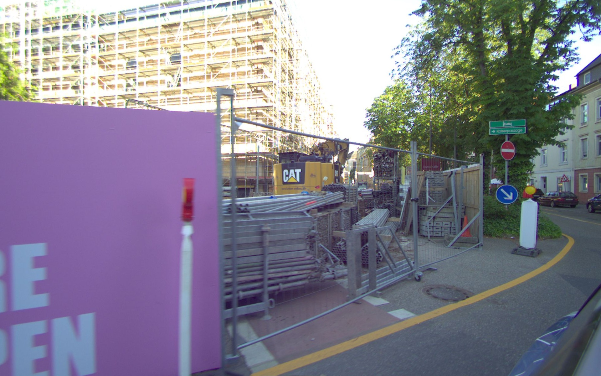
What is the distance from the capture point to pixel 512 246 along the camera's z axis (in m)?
7.61

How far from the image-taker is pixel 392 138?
1179 inches

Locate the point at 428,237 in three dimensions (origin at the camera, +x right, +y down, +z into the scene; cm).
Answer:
(378, 145, 888)

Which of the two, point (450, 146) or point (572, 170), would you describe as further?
point (572, 170)

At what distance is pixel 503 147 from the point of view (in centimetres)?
971

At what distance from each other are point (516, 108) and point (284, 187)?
351 inches

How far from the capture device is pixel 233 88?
8.25 ft

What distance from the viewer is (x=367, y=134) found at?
38.6 m

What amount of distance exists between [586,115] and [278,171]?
35.7 m

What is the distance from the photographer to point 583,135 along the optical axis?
3180 cm

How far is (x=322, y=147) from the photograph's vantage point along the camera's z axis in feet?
54.1

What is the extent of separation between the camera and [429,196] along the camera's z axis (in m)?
10.4

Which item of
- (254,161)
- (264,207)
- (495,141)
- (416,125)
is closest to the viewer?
(264,207)

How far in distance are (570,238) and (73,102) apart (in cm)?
1185

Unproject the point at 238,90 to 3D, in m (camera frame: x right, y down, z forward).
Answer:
(-0.49, -0.75, 2.59)

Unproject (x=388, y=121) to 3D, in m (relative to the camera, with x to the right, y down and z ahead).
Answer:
(9.25, -6.07, 31.10)

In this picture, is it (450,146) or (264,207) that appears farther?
(450,146)

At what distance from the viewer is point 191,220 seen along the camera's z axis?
3444 mm

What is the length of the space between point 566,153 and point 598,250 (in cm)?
3649

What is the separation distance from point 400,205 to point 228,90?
40.6ft

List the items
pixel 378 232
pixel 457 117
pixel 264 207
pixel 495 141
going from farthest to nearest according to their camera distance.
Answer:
pixel 457 117 → pixel 495 141 → pixel 378 232 → pixel 264 207

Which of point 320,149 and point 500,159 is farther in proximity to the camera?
point 320,149

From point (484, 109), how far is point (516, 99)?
37.6 inches
